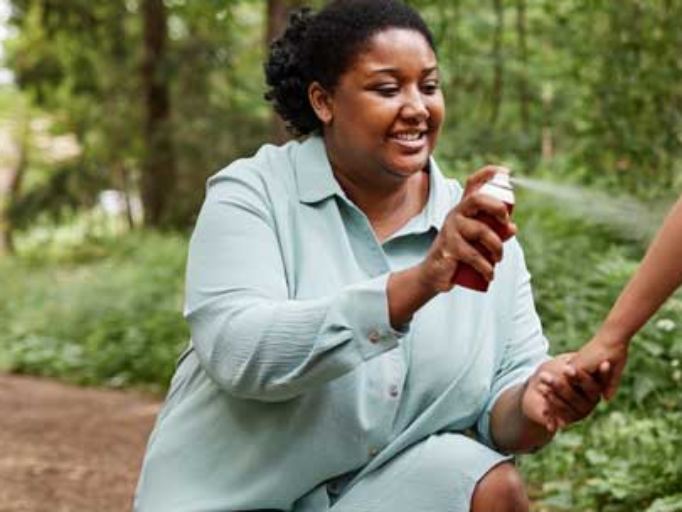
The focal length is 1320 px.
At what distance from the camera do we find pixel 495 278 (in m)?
2.86

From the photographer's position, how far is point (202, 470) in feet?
8.80

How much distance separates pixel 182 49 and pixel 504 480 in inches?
563

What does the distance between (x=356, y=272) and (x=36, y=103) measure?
1569 cm

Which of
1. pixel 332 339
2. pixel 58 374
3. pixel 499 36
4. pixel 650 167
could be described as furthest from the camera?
pixel 58 374

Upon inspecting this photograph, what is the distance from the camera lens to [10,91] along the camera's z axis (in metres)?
28.9

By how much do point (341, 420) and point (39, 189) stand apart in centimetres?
1699

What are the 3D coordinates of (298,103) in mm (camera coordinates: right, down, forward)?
(-89, -331, 2882)

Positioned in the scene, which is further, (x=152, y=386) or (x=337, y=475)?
(x=152, y=386)

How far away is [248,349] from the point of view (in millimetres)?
2417

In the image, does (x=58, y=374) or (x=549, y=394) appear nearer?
(x=549, y=394)

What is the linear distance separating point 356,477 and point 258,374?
46 centimetres

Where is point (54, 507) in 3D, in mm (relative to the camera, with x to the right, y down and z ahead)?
(-1375, 1219, 6592)

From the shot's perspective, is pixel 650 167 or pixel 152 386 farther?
pixel 152 386

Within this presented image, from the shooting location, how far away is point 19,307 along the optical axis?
16279 mm

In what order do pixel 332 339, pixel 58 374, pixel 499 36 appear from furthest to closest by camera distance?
pixel 58 374 > pixel 499 36 > pixel 332 339

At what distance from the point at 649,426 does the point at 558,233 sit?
2553 millimetres

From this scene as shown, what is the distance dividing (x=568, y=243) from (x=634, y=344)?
163cm

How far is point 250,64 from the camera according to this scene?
17.0 m

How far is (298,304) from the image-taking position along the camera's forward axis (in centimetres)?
243

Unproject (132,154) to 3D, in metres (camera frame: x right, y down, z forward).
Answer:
(-2.72, -1.34, 17.70)

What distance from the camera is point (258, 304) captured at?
2.46 meters

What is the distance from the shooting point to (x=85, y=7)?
17.1 meters
